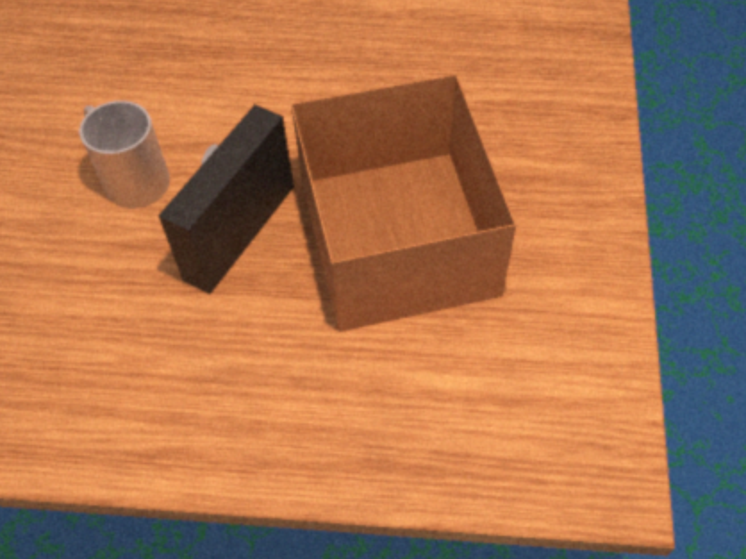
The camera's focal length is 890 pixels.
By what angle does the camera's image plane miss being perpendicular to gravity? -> roughly 33 degrees
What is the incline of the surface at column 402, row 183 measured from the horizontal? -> roughly 0 degrees
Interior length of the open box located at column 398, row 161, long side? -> roughly 8 inches
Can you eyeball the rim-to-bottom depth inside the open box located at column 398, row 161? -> roughly 5 inches
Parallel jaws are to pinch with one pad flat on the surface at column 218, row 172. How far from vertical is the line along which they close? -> roughly 0 degrees
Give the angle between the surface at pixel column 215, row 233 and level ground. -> roughly 90 degrees
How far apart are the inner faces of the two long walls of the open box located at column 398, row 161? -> roughly 7 inches
